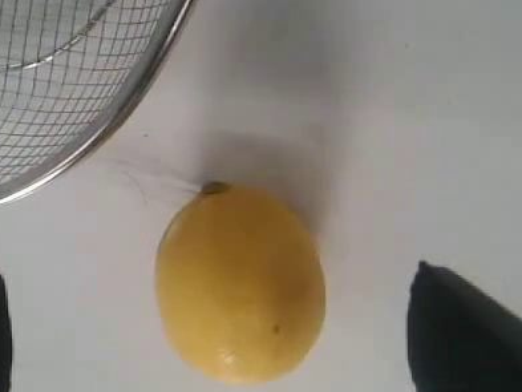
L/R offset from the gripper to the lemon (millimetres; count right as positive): +10
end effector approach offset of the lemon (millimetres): 77
